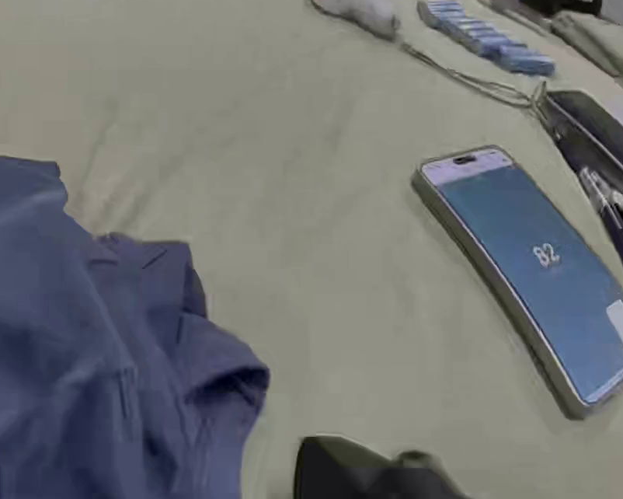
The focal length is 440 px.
I'm trying to tell which is farther from the camera, the surface at (255, 261) or the surface at (24, 82).
A: the surface at (255, 261)
B: the surface at (24, 82)
Answer: B: the surface at (24, 82)
How distant is the surface at (230, 84) from the surface at (506, 71)?
A: 281mm
B: 428mm
C: 651mm
Answer: A: 281mm
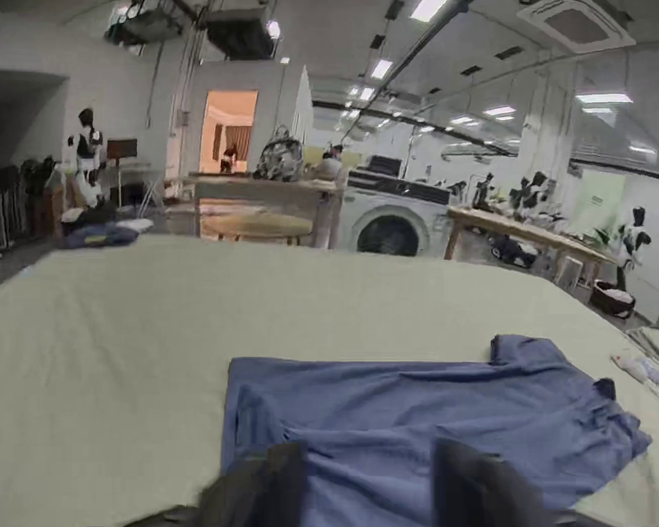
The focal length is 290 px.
I'm trying to tell which is farther from the camera, the surface at (277, 385) or the surface at (168, 192).
A: the surface at (277, 385)
B: the surface at (168, 192)
Answer: B: the surface at (168, 192)
How distant is the surface at (197, 161) from the surface at (168, 192)?
A: 2085mm
B: 1021mm
Answer: B: 1021mm
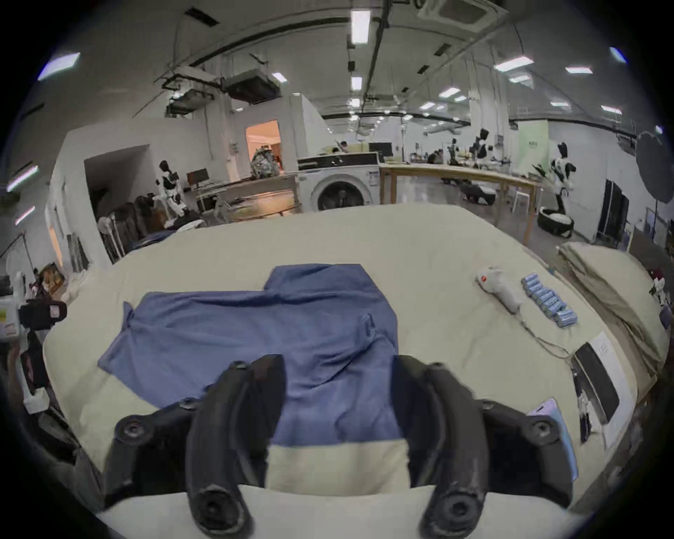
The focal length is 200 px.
I'm trying to tell which is farther from the camera, the surface at (230, 135) or the surface at (420, 123).
A: the surface at (230, 135)
B: the surface at (420, 123)
Answer: B: the surface at (420, 123)
How distant is the surface at (203, 375) from the surface at (460, 254)?
A: 636mm
B: 1190mm
C: 340mm
Answer: A: 636mm
